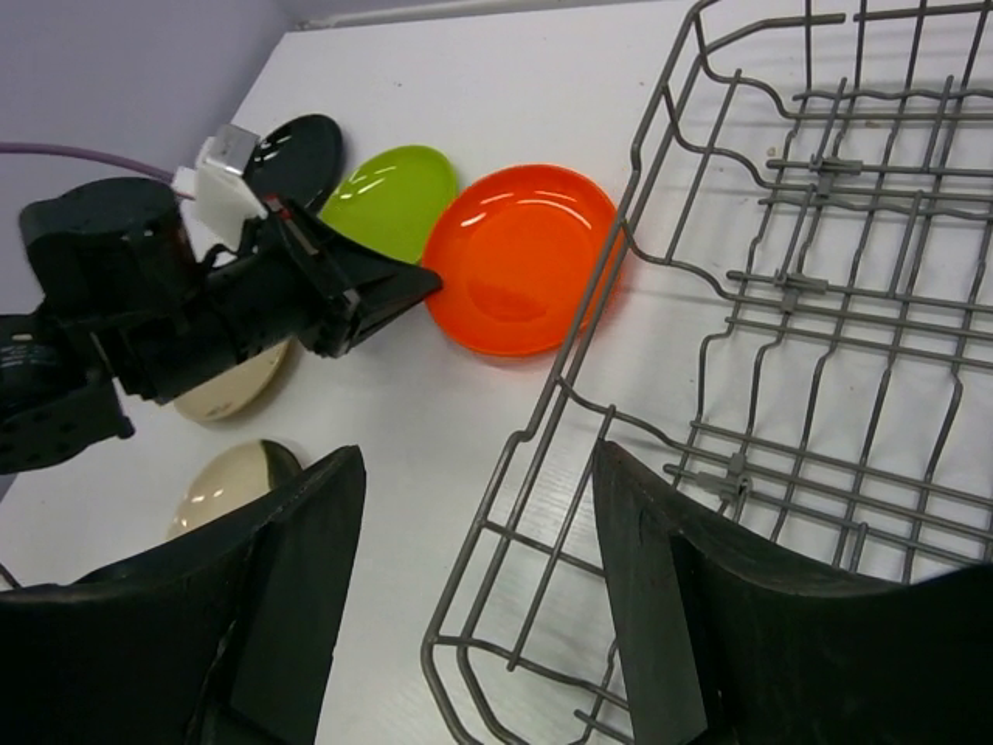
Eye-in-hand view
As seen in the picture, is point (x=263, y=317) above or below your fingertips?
above
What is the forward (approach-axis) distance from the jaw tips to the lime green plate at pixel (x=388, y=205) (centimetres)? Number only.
39.3
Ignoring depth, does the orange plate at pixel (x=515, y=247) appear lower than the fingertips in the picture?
no
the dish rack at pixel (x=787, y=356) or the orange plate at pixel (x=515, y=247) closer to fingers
dish rack
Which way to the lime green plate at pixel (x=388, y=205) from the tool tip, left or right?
left
